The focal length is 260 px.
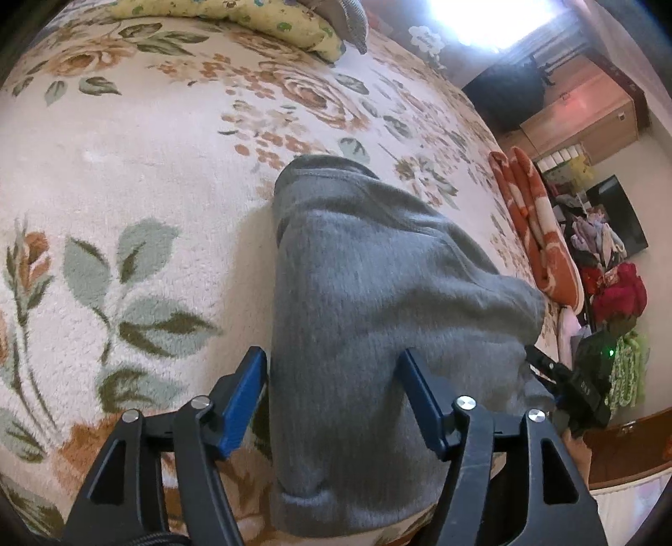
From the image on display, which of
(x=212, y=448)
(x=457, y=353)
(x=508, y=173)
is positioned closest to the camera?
(x=212, y=448)

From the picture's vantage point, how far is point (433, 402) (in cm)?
7.8

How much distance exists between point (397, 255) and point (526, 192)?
2.355 feet

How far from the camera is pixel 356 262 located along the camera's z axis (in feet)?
0.438

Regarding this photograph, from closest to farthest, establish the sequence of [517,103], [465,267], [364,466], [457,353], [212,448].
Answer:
1. [212,448]
2. [364,466]
3. [457,353]
4. [465,267]
5. [517,103]

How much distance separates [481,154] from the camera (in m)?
0.654

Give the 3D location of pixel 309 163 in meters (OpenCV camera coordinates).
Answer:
(-0.017, -0.086, 0.169)

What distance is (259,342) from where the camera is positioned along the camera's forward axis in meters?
0.143

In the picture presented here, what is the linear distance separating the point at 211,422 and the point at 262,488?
80 mm

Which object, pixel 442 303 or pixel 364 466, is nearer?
pixel 364 466

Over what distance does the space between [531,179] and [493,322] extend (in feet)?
2.205

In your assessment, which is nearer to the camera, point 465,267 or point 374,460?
point 374,460

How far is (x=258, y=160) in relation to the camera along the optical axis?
19.7 cm

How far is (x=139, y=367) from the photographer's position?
10.1 cm

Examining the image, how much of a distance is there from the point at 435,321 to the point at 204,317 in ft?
0.431

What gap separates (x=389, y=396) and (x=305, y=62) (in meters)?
0.467

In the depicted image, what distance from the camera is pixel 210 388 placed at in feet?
0.388

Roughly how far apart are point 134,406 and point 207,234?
0.373 ft

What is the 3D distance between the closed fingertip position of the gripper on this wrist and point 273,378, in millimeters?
34

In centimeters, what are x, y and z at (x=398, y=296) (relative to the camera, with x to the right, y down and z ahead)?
(3.4, 0.7, 13.2)

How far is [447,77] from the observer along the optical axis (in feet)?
3.599

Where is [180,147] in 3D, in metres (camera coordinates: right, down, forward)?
(-0.123, -0.110, 0.161)

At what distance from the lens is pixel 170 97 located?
6.63 inches

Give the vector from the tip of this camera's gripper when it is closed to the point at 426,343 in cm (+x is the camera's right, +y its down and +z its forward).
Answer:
(5.0, -0.2, 0.0)

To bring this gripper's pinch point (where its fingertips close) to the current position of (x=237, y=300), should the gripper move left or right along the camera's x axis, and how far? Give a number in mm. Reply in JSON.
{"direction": "left", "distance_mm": 57}

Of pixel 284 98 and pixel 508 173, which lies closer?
pixel 284 98

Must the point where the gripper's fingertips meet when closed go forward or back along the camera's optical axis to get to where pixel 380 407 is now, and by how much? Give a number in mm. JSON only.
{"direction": "back", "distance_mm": 23}
